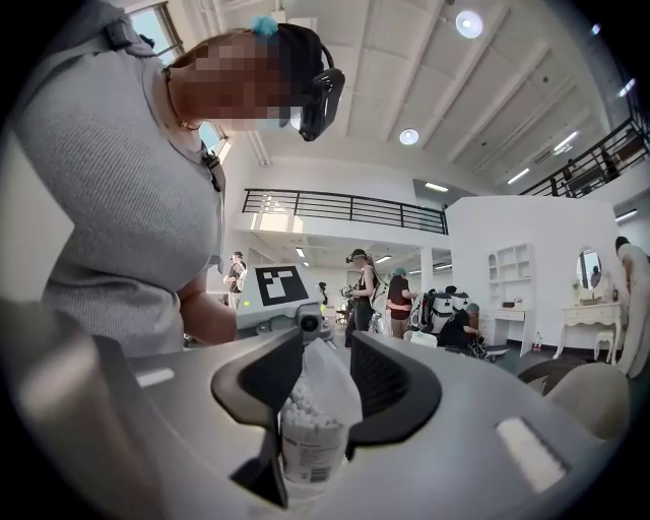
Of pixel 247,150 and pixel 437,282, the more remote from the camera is pixel 437,282.
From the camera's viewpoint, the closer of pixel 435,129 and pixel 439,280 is pixel 435,129.
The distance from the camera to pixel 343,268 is 7.6 meters.
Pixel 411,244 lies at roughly 3.8 meters from the camera.
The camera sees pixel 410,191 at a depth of 4.4 meters.
